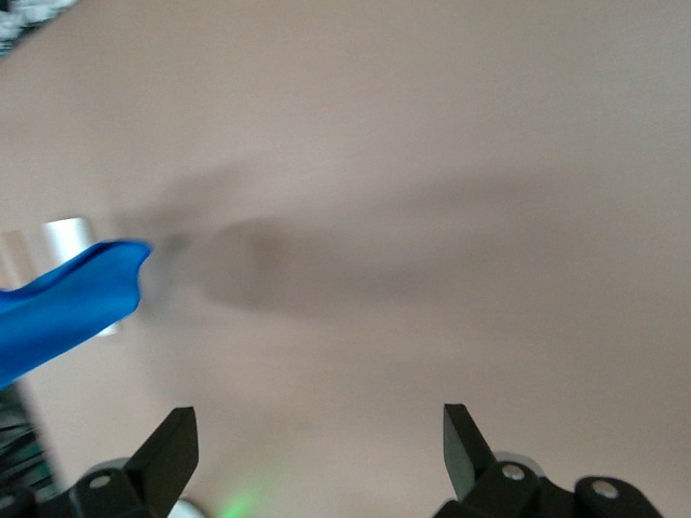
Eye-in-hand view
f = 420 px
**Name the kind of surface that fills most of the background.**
A plain, pale beige surface

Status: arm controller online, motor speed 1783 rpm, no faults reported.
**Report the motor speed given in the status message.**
The motor speed is 1783 rpm.

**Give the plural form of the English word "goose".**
The plural of "goose" is "geese".

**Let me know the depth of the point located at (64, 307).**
about 49.4 centimetres

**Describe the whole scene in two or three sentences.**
A plain, pale beige surface with soft shadows fills most of the view, and two black gripper jaws reach in from the bottom edge. A smooth, bright blue object comes in from the left, with something white behind it. There is also a faint green glow near the bottom.

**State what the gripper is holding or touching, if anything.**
The gripper doesn't appear to be holding anything, as the space between its jaws is empty.

